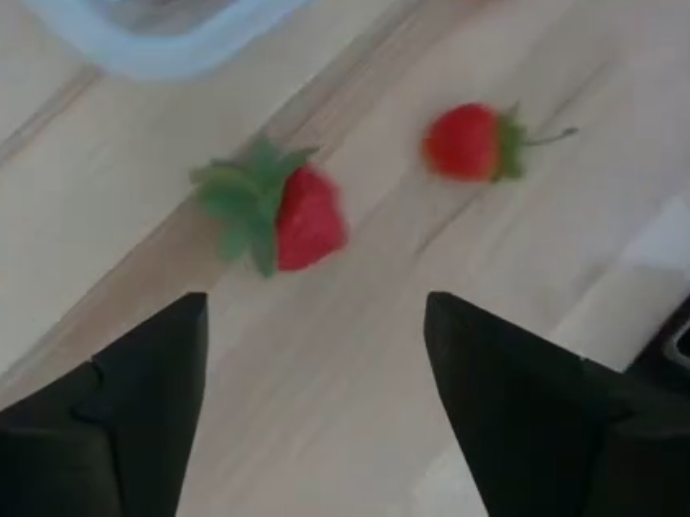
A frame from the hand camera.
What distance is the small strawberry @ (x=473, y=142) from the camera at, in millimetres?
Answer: Somewhere near 171 mm.
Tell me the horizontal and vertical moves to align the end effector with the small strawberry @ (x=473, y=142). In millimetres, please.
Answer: Move the gripper 55 mm to the right and 23 mm up.
